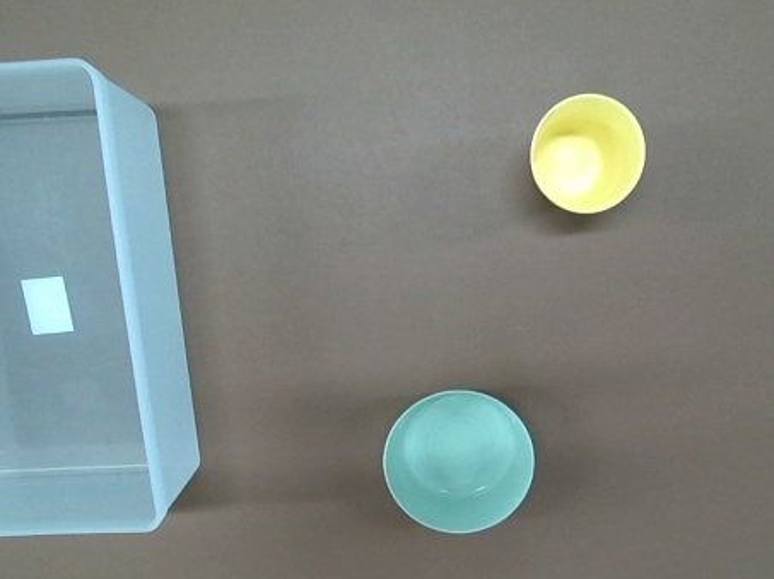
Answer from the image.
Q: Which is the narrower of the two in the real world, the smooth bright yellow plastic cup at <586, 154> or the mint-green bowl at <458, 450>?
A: the smooth bright yellow plastic cup
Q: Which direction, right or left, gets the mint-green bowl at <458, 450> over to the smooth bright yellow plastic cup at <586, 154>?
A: right
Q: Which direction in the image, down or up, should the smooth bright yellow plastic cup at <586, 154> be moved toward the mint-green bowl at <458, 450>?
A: down
